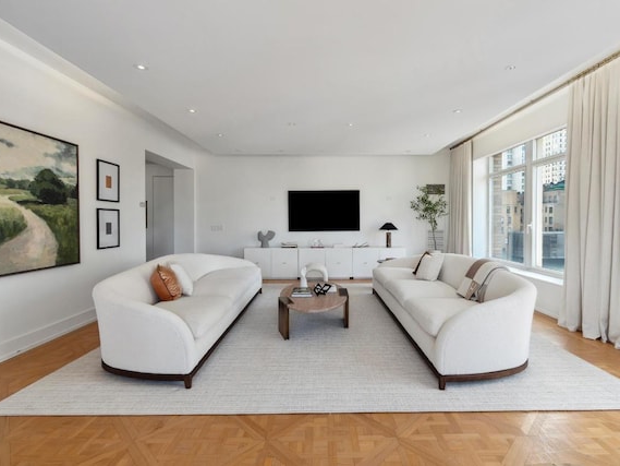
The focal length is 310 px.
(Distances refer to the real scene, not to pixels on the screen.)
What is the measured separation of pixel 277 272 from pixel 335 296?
318 cm

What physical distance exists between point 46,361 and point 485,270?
426 cm

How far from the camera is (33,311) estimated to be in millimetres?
3233

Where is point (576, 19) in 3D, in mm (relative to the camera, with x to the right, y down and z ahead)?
(1823, -1457, 2040)

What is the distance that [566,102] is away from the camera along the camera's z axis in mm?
3731

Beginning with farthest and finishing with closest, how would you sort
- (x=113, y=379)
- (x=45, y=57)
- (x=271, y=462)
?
1. (x=45, y=57)
2. (x=113, y=379)
3. (x=271, y=462)

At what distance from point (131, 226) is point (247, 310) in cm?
222

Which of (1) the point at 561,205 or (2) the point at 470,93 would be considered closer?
(2) the point at 470,93

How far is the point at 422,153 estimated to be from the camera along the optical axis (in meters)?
6.31

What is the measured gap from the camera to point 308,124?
176 inches

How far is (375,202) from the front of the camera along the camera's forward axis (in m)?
7.00

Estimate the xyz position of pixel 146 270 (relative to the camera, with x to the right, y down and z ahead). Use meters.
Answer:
(-1.75, 0.40, 3.42)

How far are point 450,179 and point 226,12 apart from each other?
6144 mm

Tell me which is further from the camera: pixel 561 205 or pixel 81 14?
pixel 561 205

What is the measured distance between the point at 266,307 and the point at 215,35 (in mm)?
3312

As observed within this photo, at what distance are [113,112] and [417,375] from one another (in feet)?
16.2

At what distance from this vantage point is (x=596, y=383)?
229 centimetres

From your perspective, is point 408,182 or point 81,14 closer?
point 81,14

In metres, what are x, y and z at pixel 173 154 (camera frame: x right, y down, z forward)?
(-2.61, -1.52, 6.13)

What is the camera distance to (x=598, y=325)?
10.2ft

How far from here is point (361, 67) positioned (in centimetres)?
275

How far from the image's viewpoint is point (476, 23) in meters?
2.10

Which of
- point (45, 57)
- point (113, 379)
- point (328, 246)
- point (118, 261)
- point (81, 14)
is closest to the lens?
point (81, 14)
